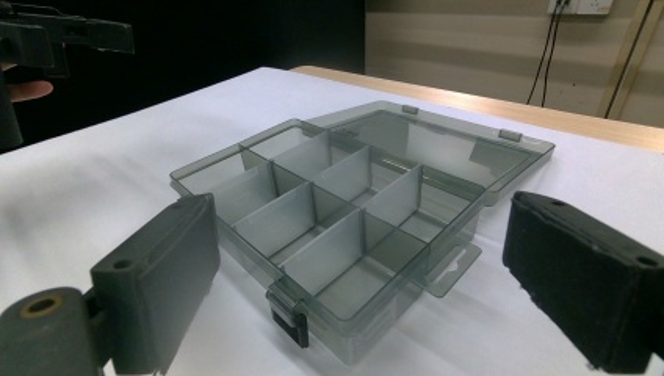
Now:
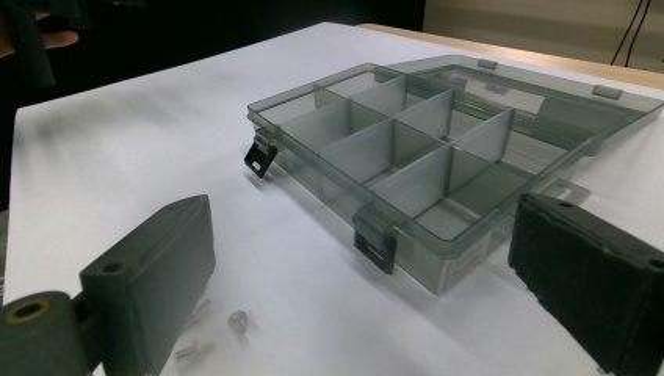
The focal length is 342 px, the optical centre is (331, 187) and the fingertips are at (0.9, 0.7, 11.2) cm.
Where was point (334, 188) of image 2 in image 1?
[250, 261]
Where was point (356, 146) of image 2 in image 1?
[275, 212]
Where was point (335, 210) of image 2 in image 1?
[256, 279]
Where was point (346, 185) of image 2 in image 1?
[258, 261]
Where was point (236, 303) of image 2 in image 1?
out of view
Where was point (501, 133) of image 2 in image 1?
[414, 188]
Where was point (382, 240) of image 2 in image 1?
[292, 318]
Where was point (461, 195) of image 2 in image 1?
[378, 252]
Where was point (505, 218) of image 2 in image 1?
[406, 285]
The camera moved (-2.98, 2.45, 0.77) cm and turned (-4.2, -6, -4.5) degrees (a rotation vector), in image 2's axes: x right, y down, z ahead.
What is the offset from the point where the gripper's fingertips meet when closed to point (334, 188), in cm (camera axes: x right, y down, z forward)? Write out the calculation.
Same point in image 1: (250, 261)
Lens distortion: small
Corrected for the turn = (250, 261) rotated by (4.2, 6, 4.5) degrees = (283, 229)
Shift in x = 283 - 334 = -51 px
Pixels from centre = 283 - 331 = -48 px
Depth = (focal length * move right - pixels from centre * move ahead) / shift = (342 * (-2.98) - (-48) * 0.77) / (-51) = (-1019.16 - (-36.96)) / (-51) = -982.2 / (-51) = 19.3 cm
Right of the camera = (x - centre x) * depth / focal length = (334 - 331) * 19.3 / 342 = 0.2 cm
Down from the camera = (y - centre y) * depth / focal length = (188 - 187) * 19.3 / 342 = 0.1 cm
Offset = (right, down, depth) - fingertips = (0.2, 0.1, 19.3) - (0.9, 0.7, 11.2) = (-0.7, -0.6, 8.1) cm
If I closed now, would that point be between the fingertips? no
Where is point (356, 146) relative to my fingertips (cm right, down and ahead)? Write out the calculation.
Same point in image 1: (275, 212)
Lens distortion: small
Corrected for the turn = (275, 212) rotated by (4.2, 6, 4.5) degrees = (311, 184)
Shift in x = 311 - 356 = -45 px
Pixels from centre = 311 - 331 = -20 px
Depth = (focal length * move right - pixels from centre * move ahead) / shift = (342 * (-2.98) - (-20) * 0.77) / (-45) = (-1019.16 - (-15.4)) / (-45) = -1003.76 / (-45) = 22.3 cm
Right of the camera = (x - centre x) * depth / focal length = (356 - 331) * 22.3 / 342 = 1.6 cm
Down from the camera = (y - centre y) * depth / focal length = (146 - 187) * 22.3 / 342 = -2.7 cm
Offset = (right, down, depth) - fingertips = (1.6, -2.7, 22.3) - (0.9, 0.7, 11.2) = (0.7, -3.4, 11.1) cm
If I closed now, would that point be between the fingertips? no
